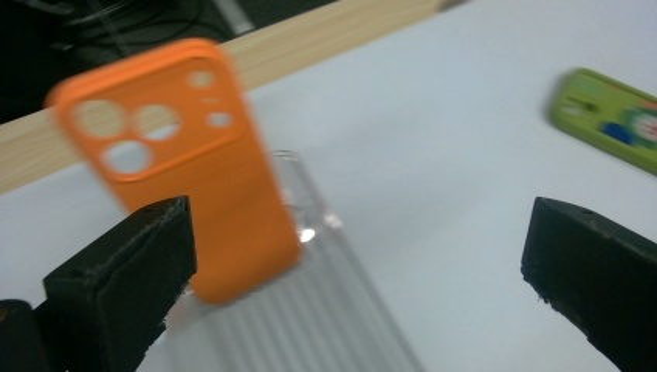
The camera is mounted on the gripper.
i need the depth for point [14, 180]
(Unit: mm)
The camera is separated from point [14, 180] by 296 millimeters.
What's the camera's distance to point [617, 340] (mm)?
Point [617, 340] lies at roughly 65 millimeters from the camera.
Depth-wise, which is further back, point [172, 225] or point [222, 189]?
Comparing how far point [172, 225] and point [222, 189] are from the camera, the farther is point [222, 189].
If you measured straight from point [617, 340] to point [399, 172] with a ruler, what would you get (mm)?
Measured in 3D, the distance from point [617, 340] to point [399, 172] is 216 millimeters.
